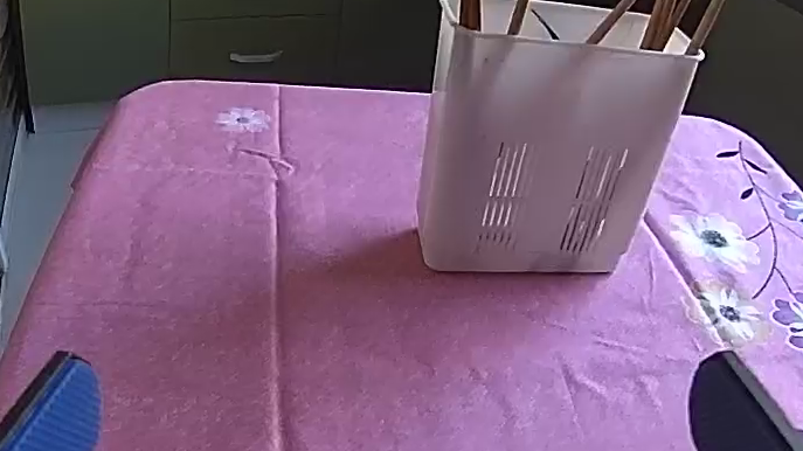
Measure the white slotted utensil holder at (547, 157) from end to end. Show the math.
Real size ≈ 16.5 cm
Edges: (543, 271), (574, 5)
Size in pixels = √((574 − 543)² + (271 − 5)²) = 268 px
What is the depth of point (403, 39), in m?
2.09
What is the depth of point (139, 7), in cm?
176.1
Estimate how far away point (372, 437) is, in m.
0.33
